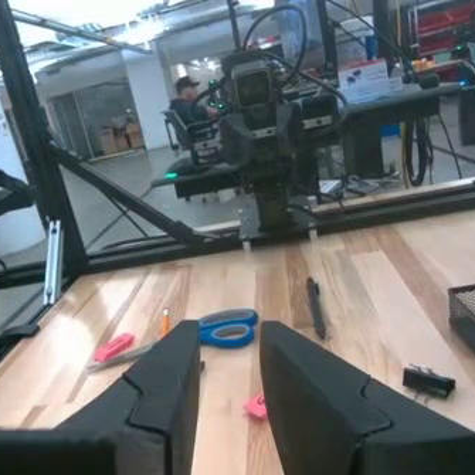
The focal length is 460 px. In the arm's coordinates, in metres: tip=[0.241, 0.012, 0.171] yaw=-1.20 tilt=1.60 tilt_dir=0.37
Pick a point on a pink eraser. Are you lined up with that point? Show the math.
Pink eraser: at (121, 342)
Going straight down, the gripper lands: below the image
Gap right in the image ≈ -0.127 m
Gap up in the image ≈ 0.381 m
Image right, in the arm's axes = (cos(yaw), sin(yaw)) = (cos(-1.20), sin(-1.20)) = (0.362, -0.932)
Image up, in the arm's axes = (-sin(yaw), cos(yaw)) = (0.932, 0.362)
Move = gap right * image right + gap up * image up = -0.127 * (0.362, -0.932) + 0.381 * (0.932, 0.362) = (0.309, 0.256) m
Goal = tip + move = (0.241, 0.012) + (0.309, 0.256) = (0.550, 0.268) m
Length of the move = sqrt(0.309^2 + 0.256^2) = 0.401 m
Lined up (within 0.02 m)? 0.401 >= 0.02, so no
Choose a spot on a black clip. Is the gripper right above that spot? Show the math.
Black clip: at (420, 377)
Going straight down, the gripper lands: below the image
Gap right in the image ≈ 0.139 m
Gap up in the image ≈ 0.209 m
Image right, in the arm's axes = (cos(yaw), sin(yaw)) = (cos(-1.20), sin(-1.20)) = (0.362, -0.932)
Image up, in the arm's axes = (-sin(yaw), cos(yaw)) = (0.932, 0.362)
Move = gap right * image right + gap up * image up = 0.139 * (0.362, -0.932) + 0.209 * (0.932, 0.362) = (0.245, -0.054) m
Goal = tip + move = (0.241, 0.012) + (0.245, -0.054) = (0.486, -0.042) m
Length of the move = sqrt(0.245^2 + (-0.054)^2) = 0.251 m
Lined up (within 0.02 m)? 0.251 >= 0.02, so no
